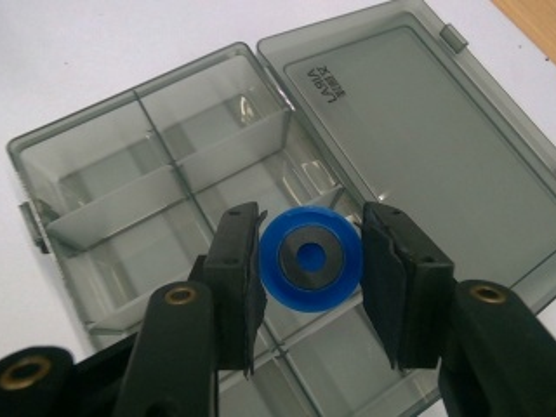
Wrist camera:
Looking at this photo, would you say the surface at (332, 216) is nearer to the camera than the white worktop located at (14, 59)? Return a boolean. True
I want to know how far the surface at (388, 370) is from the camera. 19.5 centimetres.
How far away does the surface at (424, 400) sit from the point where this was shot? 19.0 centimetres.
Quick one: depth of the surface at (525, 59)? 26.8 centimetres.
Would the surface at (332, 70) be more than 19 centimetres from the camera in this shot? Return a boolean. True
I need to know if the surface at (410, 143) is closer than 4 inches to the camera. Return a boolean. False
